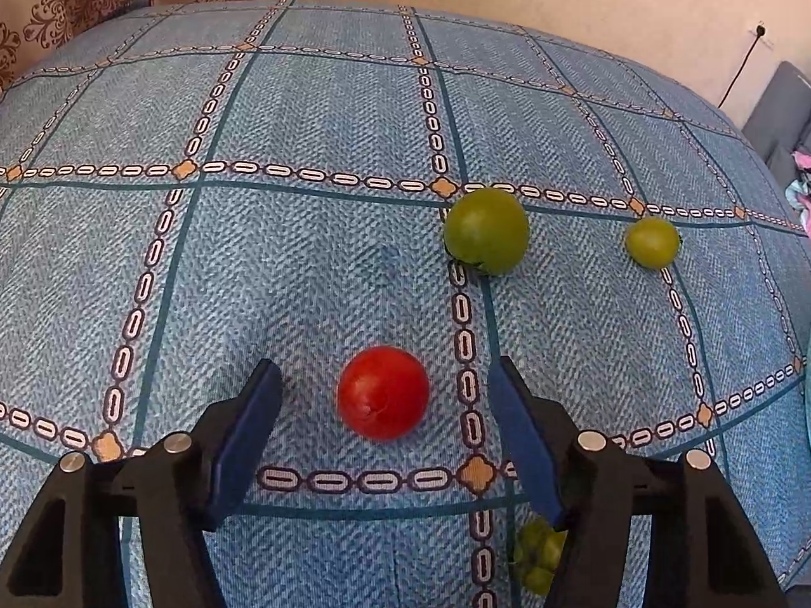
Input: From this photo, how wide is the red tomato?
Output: 2.8 cm
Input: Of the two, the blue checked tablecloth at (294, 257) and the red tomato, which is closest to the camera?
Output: The red tomato
